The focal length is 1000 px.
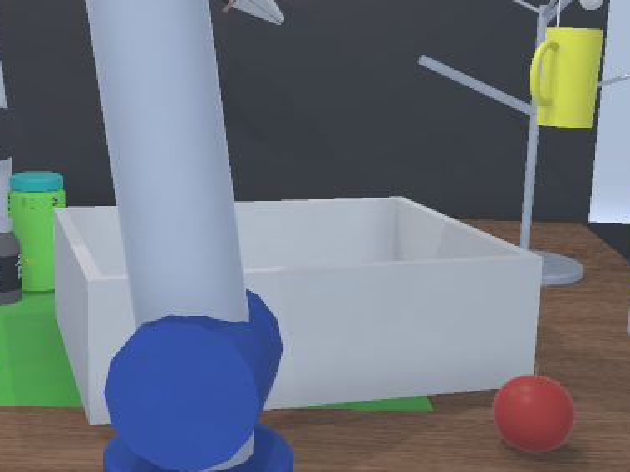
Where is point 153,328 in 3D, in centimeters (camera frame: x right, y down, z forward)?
(-9.9, 5.7, 61.1)

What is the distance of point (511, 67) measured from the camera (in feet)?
5.324

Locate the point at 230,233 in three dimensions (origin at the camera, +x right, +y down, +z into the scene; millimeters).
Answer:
(-54, -2, 637)

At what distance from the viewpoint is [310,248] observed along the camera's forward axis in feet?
3.735

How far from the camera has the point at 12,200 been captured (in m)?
1.128

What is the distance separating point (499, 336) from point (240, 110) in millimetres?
841

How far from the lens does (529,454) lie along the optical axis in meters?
0.781

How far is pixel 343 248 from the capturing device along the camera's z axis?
1.152 meters

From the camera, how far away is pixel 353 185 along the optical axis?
166.4 centimetres

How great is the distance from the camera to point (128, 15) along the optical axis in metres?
0.589

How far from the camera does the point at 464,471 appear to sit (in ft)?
2.452

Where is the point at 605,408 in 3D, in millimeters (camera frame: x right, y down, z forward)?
(250, 148, 882)

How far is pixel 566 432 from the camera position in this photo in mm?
766
